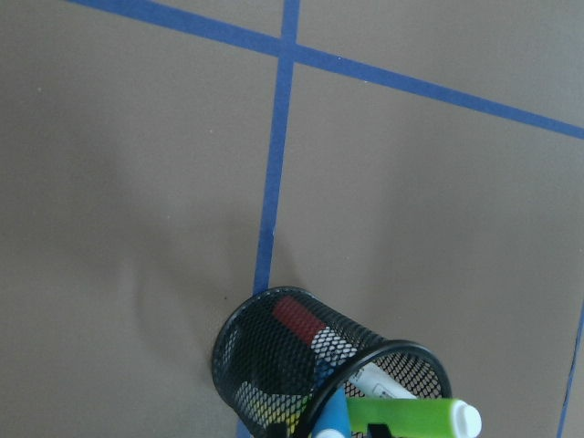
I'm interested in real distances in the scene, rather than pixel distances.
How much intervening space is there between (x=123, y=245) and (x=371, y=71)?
0.18 m

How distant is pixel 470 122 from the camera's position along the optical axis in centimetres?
31.9

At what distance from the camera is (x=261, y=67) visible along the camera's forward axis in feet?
0.75

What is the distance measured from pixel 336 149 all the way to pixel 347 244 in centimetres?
6.3

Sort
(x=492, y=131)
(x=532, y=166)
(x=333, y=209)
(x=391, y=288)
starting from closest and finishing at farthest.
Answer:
(x=333, y=209)
(x=391, y=288)
(x=492, y=131)
(x=532, y=166)

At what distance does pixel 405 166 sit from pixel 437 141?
0.113 ft

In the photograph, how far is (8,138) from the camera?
17.9 cm

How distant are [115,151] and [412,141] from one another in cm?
19.3

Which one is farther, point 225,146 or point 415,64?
point 415,64

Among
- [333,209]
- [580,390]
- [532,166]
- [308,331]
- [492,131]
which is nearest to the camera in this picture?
[308,331]

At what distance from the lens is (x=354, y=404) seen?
0.18 m

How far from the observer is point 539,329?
415mm

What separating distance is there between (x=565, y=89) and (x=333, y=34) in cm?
25.2

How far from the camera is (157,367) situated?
227mm

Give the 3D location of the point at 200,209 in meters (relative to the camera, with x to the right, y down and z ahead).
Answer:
(-0.049, -0.004, 0.225)

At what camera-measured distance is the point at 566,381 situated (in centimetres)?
46.1

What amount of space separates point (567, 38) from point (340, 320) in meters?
0.33

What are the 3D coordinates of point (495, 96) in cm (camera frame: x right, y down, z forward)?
(15.9, -9.5, 32.9)

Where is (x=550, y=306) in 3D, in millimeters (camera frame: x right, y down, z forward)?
(258, 88, 418)

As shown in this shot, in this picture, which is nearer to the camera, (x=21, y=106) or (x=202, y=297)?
(x=21, y=106)

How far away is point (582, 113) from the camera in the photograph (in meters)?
0.39

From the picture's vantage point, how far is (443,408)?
6.45 inches

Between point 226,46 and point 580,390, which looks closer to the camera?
point 226,46
